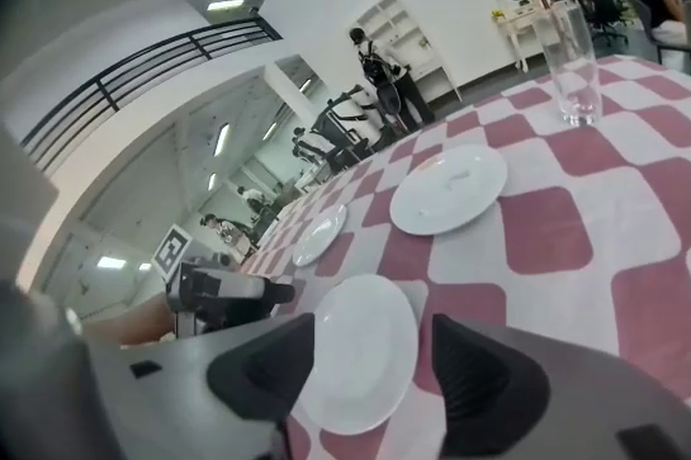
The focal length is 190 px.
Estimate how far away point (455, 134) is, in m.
0.31
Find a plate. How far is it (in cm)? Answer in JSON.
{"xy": [458, 183], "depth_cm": 21.9}
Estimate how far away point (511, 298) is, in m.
0.11
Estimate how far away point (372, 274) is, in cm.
22.0
